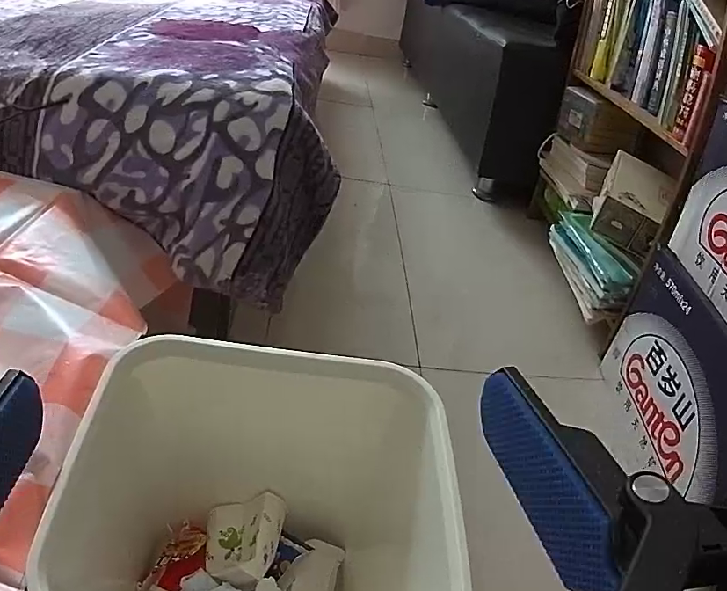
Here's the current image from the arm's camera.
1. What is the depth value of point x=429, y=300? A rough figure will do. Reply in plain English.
Around 92 cm.
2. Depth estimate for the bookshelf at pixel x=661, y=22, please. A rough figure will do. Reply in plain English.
The camera is 78 cm from the bookshelf at pixel x=661, y=22.
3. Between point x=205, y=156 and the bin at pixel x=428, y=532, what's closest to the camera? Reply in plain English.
Going with the bin at pixel x=428, y=532.
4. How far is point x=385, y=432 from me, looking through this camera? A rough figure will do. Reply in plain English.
The camera is 40 cm from point x=385, y=432.
